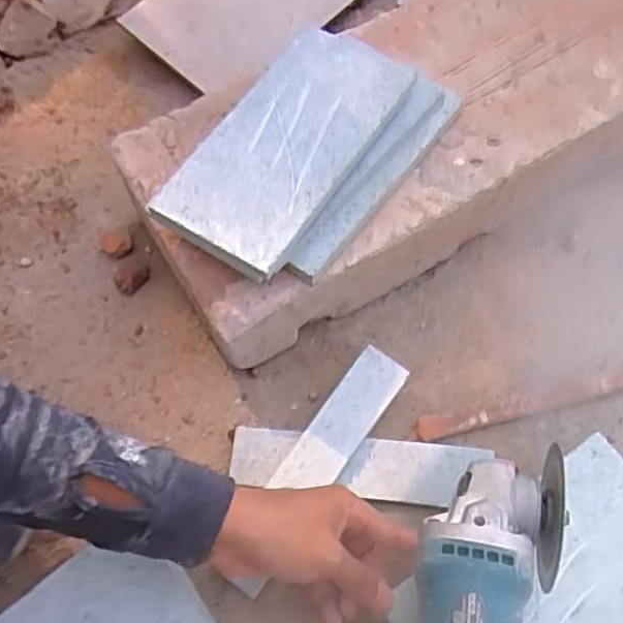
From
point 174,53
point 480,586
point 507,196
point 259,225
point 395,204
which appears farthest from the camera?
point 174,53

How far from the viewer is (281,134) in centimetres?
45.5

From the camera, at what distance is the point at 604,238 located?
1.925ft

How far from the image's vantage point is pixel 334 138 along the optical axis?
454mm

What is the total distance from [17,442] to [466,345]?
0.355m

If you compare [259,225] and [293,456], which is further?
[293,456]

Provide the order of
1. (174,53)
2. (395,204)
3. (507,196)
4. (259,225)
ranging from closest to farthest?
1. (259,225)
2. (395,204)
3. (507,196)
4. (174,53)

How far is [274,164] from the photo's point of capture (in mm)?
446

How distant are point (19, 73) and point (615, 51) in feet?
1.936

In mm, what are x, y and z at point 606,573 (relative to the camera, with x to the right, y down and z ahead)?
(195, 173, 421)

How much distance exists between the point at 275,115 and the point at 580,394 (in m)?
0.331

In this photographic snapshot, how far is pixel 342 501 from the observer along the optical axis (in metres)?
0.420

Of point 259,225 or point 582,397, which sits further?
point 582,397

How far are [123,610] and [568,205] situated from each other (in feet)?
1.638

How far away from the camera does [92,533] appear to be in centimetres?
37.5

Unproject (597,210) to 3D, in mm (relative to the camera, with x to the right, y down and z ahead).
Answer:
(268, -95, 593)

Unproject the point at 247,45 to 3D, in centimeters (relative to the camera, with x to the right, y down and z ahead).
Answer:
(-6.8, -28.3, 67.4)

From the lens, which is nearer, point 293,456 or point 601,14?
point 293,456

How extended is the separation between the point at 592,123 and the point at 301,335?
0.960 ft

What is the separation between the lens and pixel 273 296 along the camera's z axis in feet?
1.483

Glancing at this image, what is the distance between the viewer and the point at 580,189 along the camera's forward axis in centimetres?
59.7

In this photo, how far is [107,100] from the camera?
0.660 m

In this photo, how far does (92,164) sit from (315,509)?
41.8 cm
